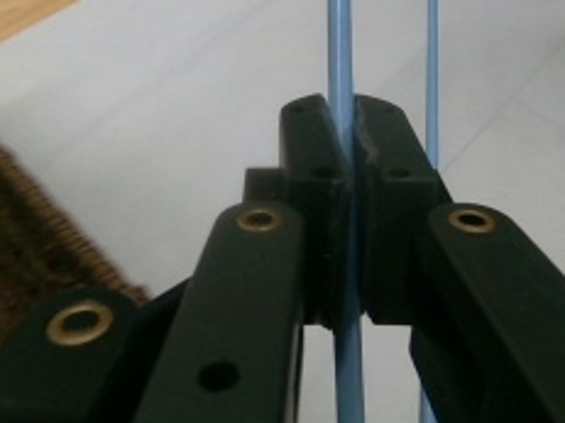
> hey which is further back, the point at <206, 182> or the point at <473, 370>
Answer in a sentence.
The more distant is the point at <206, 182>.
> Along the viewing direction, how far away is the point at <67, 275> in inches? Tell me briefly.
Maybe 9.2in.
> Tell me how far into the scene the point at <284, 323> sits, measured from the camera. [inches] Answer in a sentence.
I'd say 2.4in.
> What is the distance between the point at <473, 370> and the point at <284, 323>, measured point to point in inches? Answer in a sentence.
The distance is about 1.1in.
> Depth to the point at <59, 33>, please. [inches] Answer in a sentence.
The camera is 15.3in from the point at <59, 33>.
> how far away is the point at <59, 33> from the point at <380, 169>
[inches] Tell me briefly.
Estimated: 14.7in.
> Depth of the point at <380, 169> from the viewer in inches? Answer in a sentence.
Its depth is about 3.4in.
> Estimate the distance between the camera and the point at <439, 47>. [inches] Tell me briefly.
Maybe 15.2in.
